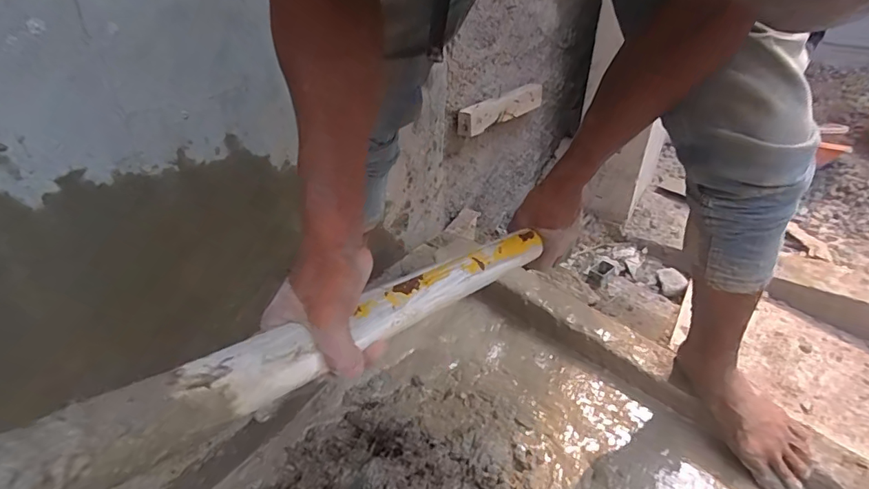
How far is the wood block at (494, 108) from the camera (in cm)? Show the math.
Endpoints: (457, 126), (542, 93)
Physical size ~ 21.9 cm
Size in pixels = sqrt((542 - 457)**2 + (126 - 93)**2) = 91 px
Focal length ~ 470 px
Depth = focal length * physical size / size in pixels = 470 * 21.9 / 91 = 113.1 cm
